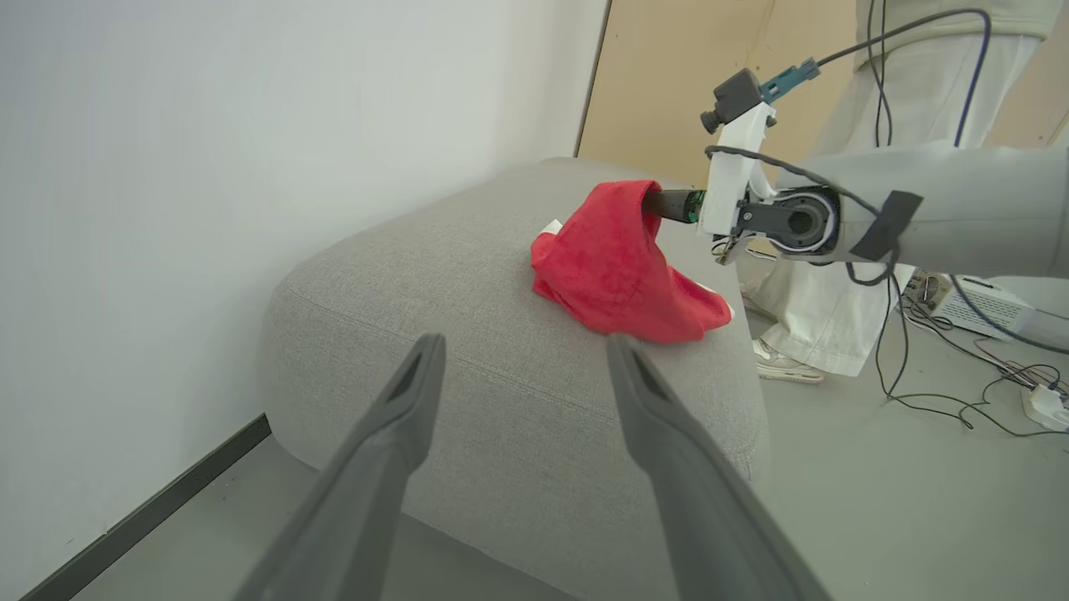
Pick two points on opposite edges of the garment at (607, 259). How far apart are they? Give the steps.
Physical size ≈ 14.7 cm
Endpoints: (578, 209), (656, 341)
Size in the image = √((656 − 578)² + (341 − 209)²) = 153 px
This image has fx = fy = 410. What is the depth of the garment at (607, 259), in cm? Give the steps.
Distance from the camera = focal length × physical size / size in the image = 410 × 14.7 / 153 = 39.4 cm
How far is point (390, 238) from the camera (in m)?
0.514
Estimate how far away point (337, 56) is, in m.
0.517
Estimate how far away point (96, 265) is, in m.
0.355
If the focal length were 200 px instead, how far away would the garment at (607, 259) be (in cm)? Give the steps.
Distance from the camera = focal length × physical size / size in the image = 200 × 14.7 / 153 = 19.2 cm
